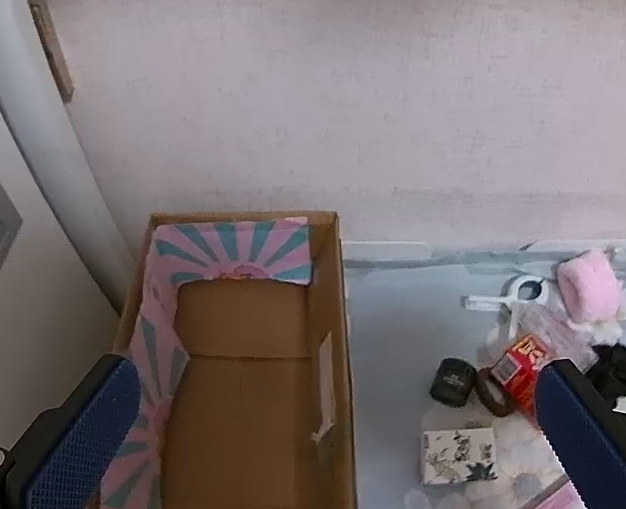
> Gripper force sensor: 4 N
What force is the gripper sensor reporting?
4 N
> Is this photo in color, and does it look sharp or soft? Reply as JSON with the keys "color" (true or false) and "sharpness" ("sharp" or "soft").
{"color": true, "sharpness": "soft"}
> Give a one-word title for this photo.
Unpacked
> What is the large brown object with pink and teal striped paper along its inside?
It is an open cardboard box.
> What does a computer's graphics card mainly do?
It processes and produces the images shown on the screen.
> Looking at this photo, is the point at column 511, row 58 or the point at column 467, row 487 farther from where the picture was taken? Tell me briefly.
The point at column 467, row 487, by depth.
> distance camera the point at column 194, row 223
Measure in metres. Tell me briefly.
The camera is 0.392m from the point at column 194, row 223.
